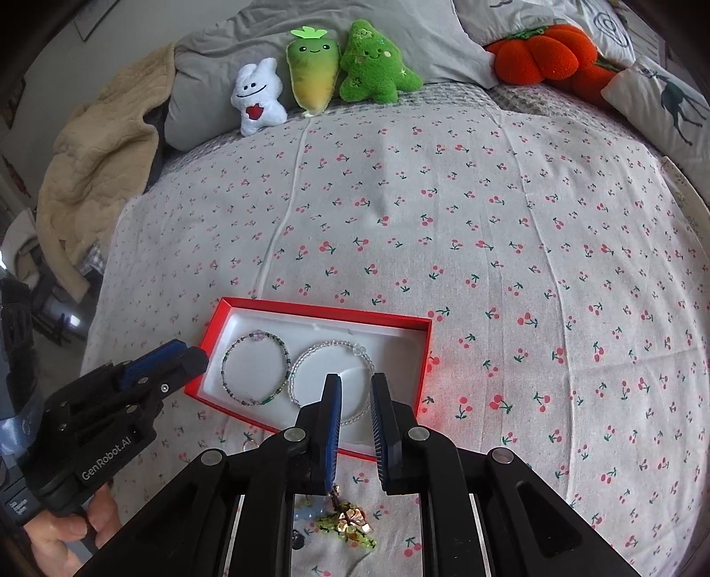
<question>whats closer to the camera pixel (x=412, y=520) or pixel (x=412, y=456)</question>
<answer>pixel (x=412, y=456)</answer>
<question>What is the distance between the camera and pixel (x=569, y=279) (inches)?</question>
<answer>7.9</answer>
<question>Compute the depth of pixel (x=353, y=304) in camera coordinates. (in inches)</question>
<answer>9.6</answer>
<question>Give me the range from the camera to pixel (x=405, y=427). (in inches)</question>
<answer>3.2</answer>
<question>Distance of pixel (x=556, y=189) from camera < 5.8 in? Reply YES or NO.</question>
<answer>NO</answer>
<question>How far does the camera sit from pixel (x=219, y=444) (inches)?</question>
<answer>8.3</answer>
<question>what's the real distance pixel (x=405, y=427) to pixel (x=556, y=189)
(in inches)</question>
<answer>13.2</answer>
